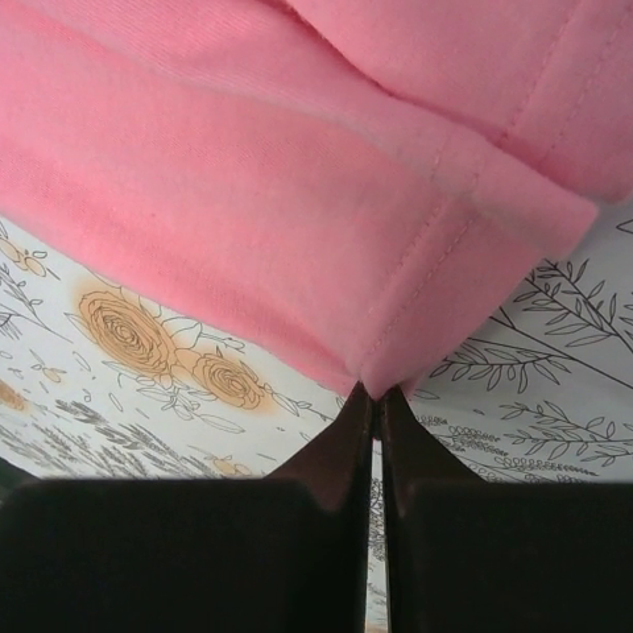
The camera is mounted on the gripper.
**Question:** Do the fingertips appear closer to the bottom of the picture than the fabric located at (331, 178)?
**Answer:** yes

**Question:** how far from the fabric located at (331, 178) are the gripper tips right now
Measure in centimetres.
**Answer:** 6.4 centimetres

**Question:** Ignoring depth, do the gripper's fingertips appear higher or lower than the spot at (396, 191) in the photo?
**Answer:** lower

